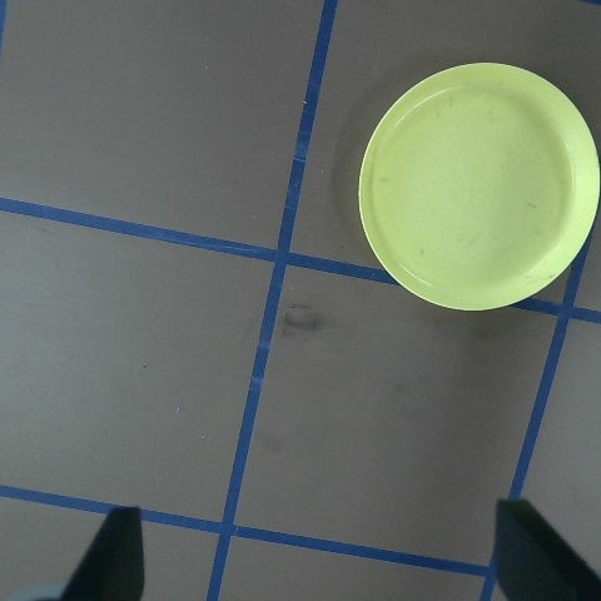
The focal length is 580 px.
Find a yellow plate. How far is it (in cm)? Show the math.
Location: (481, 172)
Opposite edges: (479, 64), (479, 308)
Size in the image = 308 - 64 = 244 px
Physical size ~ 18.5 cm
Depth = focal length * physical size / size in the image = 580 * 18.5 / 244 = 44.0 cm
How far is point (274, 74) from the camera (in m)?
0.442
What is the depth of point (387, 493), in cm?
49.7
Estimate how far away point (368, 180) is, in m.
0.447
